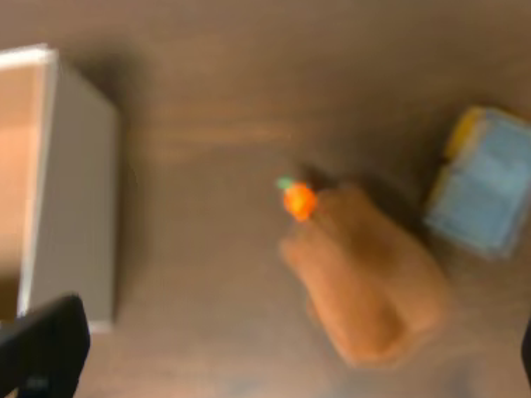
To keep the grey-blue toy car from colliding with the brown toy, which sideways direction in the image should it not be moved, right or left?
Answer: Left
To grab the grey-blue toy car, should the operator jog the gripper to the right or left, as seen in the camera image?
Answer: Right
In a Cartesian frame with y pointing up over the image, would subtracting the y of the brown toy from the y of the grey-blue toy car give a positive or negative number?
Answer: Positive
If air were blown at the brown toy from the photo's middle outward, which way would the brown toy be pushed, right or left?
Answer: Right
